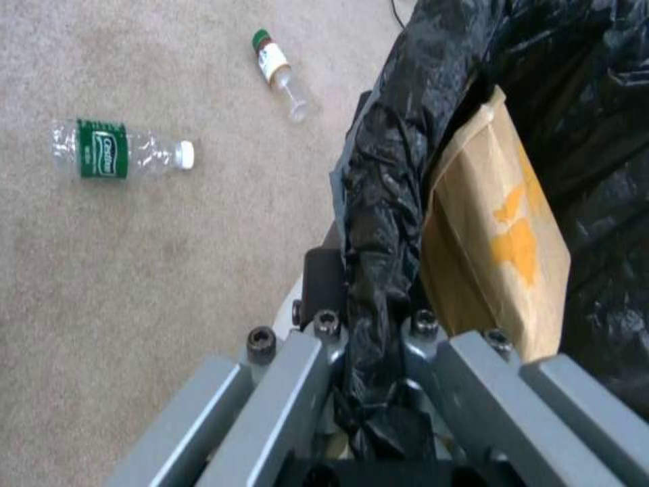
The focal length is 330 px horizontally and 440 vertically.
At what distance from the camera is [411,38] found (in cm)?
10.4

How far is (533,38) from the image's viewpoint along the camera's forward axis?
144mm

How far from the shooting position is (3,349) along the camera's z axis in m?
0.346

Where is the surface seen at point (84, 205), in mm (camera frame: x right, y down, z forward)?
(-321, -38, 435)

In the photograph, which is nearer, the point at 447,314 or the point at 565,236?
the point at 447,314

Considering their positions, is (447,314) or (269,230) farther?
(269,230)

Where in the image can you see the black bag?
[378, 224]

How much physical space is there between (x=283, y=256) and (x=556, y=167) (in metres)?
0.422

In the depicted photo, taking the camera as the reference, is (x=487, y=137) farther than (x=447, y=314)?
No

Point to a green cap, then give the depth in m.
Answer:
(260, 38), 0.676 m

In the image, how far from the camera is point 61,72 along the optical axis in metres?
0.490

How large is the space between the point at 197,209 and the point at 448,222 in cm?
45.1

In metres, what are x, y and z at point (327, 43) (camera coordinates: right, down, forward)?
(0.007, -0.387, 0.847)

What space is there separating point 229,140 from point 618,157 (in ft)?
1.770

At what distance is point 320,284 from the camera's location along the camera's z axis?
11.5 centimetres

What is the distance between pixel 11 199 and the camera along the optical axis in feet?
1.311

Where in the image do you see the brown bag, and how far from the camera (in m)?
[496,230], 0.117 m

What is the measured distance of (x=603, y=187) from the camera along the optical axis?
0.176m

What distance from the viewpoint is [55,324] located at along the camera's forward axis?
0.374 m

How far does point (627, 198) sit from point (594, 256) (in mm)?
27
